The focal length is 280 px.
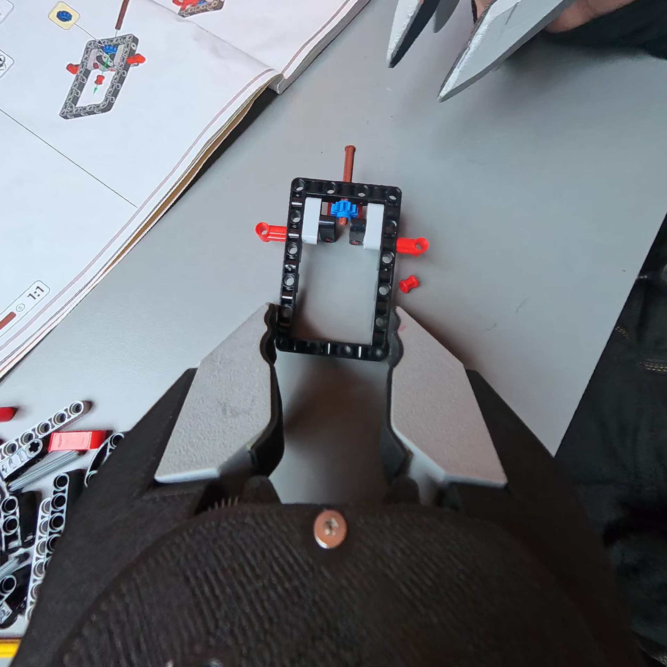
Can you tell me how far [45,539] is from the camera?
0.122m

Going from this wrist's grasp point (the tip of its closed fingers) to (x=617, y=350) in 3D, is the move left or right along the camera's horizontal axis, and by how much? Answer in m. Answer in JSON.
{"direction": "right", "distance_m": 0.163}

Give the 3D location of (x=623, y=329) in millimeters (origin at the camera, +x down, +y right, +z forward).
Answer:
(-2, 166, 161)

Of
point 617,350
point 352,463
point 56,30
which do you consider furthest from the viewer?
point 56,30

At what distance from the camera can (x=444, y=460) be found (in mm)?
65

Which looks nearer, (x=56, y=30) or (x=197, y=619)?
(x=197, y=619)

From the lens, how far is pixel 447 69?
195mm

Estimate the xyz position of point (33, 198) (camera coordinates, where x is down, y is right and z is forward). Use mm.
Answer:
(-80, -178, 166)

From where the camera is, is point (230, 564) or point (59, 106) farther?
point (59, 106)

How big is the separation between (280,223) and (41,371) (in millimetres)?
148

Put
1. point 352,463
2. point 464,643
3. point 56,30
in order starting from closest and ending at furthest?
1. point 464,643
2. point 352,463
3. point 56,30

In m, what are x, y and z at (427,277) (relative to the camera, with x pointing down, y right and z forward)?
(-0.032, 0.053, 0.159)

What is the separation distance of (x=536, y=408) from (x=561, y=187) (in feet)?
0.451

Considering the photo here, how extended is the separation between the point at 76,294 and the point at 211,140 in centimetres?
11.7

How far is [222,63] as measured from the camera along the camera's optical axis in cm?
18.0

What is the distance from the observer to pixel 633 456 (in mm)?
154

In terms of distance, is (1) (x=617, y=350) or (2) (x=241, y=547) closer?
(2) (x=241, y=547)

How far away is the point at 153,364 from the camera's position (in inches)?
5.76

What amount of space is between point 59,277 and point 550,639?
22.9cm

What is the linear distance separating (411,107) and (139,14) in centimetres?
19.4

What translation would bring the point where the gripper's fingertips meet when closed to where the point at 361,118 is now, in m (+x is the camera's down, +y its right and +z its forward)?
(-0.127, 0.019, 0.033)

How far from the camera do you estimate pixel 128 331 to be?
0.150 m

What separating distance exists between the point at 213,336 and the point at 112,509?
10.2 cm

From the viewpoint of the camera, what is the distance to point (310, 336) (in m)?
0.151

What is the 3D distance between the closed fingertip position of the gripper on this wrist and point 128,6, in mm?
251

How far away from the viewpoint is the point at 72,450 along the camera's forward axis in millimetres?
129

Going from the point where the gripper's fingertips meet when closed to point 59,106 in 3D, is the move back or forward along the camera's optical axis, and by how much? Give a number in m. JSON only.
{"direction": "forward", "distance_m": 0.027}
